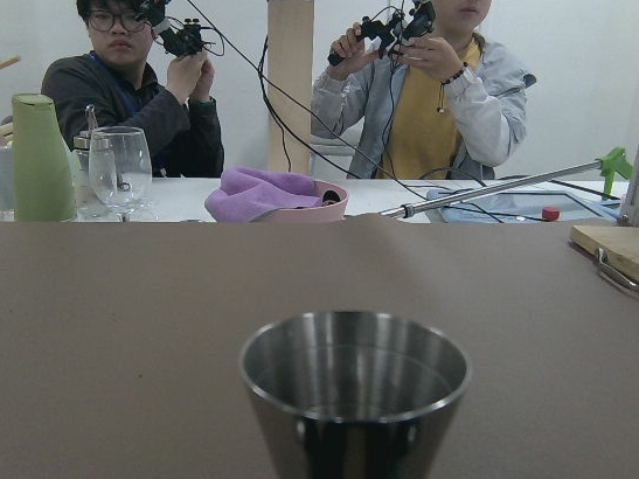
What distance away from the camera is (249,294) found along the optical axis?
1.491 feet

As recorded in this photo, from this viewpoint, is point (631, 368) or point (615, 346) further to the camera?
point (615, 346)

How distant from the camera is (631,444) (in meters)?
0.295

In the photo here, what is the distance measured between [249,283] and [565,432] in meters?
0.271

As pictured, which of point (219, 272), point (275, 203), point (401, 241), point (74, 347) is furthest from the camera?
point (275, 203)

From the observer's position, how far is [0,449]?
0.267 m

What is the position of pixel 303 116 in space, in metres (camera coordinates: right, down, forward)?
(-0.036, -0.270, 1.195)

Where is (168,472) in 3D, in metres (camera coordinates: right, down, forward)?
(-0.073, 0.113, 0.259)

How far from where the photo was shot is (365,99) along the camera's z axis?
4.733 ft

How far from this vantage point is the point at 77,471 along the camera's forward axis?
0.256m

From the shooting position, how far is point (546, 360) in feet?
1.233

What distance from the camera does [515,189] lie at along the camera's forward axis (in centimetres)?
115.2

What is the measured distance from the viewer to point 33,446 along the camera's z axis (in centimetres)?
27.0

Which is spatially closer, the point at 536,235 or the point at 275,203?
the point at 536,235

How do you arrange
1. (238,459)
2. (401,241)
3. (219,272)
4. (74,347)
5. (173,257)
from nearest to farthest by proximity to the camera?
1. (238,459)
2. (74,347)
3. (219,272)
4. (173,257)
5. (401,241)

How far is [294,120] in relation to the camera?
3.916ft

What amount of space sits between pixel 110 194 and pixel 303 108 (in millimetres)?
605

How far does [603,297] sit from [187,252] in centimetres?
38.6

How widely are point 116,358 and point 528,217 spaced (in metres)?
0.792

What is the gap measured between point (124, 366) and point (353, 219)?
0.370 m

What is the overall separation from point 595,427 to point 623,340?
0.404ft

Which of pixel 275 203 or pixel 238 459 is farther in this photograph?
pixel 275 203

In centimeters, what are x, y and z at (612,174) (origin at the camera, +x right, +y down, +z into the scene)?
(64.3, -14.2, 121.5)
